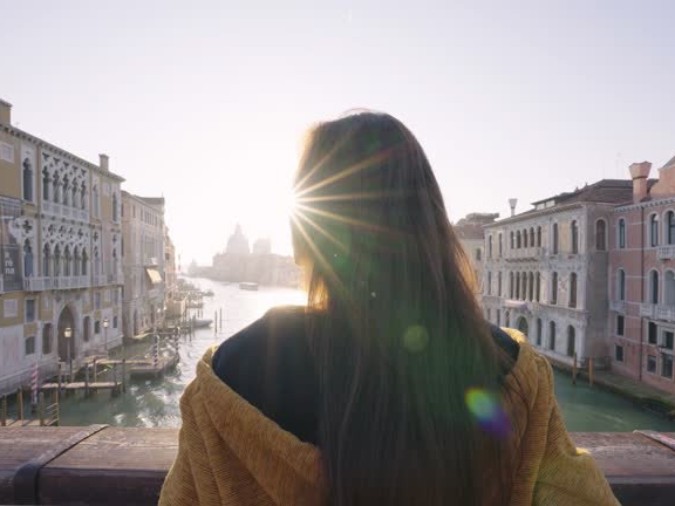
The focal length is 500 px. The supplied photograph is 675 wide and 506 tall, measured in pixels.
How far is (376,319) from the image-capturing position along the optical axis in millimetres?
767

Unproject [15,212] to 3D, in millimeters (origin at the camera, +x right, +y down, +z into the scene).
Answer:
(-10038, -1262, 15898)

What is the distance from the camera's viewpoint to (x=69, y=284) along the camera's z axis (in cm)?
1903

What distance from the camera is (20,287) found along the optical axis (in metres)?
16.2

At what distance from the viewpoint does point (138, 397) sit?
18.5m

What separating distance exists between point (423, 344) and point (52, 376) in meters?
20.9

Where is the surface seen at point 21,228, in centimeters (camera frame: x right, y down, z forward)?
(-1016, -77, 1638)

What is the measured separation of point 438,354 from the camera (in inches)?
29.6

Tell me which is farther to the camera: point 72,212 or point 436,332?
point 72,212

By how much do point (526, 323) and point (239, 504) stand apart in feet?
85.5

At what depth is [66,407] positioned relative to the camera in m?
16.7

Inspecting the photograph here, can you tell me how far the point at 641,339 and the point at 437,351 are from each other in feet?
64.7

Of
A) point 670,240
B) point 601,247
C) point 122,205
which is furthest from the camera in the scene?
point 122,205

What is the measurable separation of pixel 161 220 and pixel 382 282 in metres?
36.6

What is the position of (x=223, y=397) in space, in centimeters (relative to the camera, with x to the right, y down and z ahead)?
(-17, 21, 74)

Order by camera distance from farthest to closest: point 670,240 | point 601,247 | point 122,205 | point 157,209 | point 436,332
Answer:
point 157,209
point 122,205
point 601,247
point 670,240
point 436,332

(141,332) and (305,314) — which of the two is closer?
(305,314)

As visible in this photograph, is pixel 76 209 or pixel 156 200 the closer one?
pixel 76 209

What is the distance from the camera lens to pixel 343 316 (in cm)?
78

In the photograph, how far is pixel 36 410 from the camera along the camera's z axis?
15354 mm

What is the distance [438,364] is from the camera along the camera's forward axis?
0.74 m

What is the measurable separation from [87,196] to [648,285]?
21.7 meters

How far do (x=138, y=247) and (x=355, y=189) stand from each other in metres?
30.6
